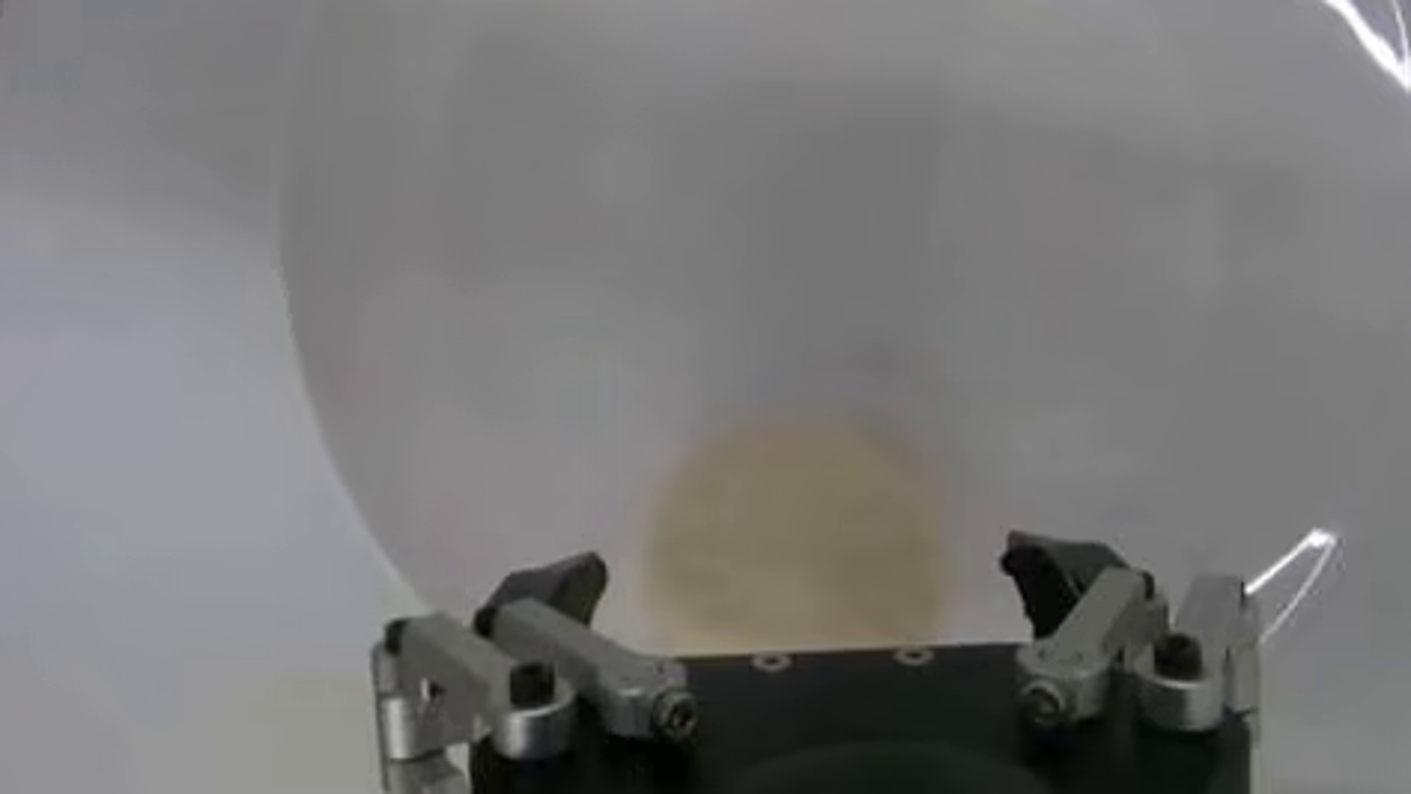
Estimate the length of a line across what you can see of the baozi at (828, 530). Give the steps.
Physical span ≈ 8.1 cm
Endpoints: (649, 538), (938, 526)
Span in the image = √((938 - 649)² + (538 - 526)²) = 289 px
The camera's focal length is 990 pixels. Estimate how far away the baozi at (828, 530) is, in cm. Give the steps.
Depth = focal length · physical span / span in the image = 990 · 8.1 / 289 = 27.7 cm
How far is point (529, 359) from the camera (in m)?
0.271
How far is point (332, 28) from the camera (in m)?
0.263
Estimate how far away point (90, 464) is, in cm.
26.2
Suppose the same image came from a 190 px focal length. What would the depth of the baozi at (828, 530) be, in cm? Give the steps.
Depth = focal length · physical span / span in the image = 190 · 8.1 / 289 = 5.3 cm
